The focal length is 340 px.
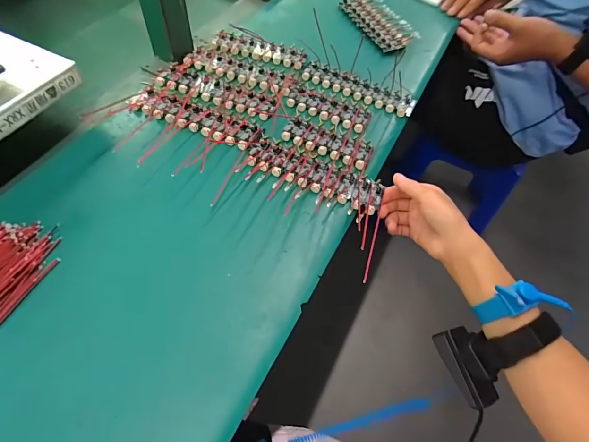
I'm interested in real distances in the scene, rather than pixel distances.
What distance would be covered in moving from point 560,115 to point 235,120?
63.3 centimetres

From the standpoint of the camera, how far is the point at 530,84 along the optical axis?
0.647m

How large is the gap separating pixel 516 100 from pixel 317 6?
0.432 metres

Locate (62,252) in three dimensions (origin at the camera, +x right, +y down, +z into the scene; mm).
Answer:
(-209, 28, 315)

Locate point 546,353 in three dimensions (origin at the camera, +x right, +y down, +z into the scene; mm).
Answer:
(211, 111, 276)

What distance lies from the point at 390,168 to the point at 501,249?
0.704 m

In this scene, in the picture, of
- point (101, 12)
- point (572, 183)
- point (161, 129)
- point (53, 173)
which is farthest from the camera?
point (572, 183)

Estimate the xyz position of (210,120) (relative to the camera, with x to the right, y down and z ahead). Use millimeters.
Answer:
(-100, -121, 414)

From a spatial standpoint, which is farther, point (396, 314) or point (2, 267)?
point (396, 314)

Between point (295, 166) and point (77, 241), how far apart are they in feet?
0.745

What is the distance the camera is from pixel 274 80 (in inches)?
18.42

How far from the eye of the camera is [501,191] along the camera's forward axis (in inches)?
36.24

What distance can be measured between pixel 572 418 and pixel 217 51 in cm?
56.7

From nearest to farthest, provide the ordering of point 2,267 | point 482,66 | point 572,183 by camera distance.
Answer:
point 2,267 → point 482,66 → point 572,183

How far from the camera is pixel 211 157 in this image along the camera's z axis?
390 mm

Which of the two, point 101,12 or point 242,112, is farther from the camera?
point 101,12

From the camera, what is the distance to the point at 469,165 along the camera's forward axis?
885 mm

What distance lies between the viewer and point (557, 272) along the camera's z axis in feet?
3.973

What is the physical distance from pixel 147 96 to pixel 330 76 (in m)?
0.246

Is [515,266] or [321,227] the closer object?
[321,227]

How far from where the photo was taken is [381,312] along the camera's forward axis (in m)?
1.098

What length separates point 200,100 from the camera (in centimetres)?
43.3

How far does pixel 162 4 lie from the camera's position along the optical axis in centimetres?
42.0
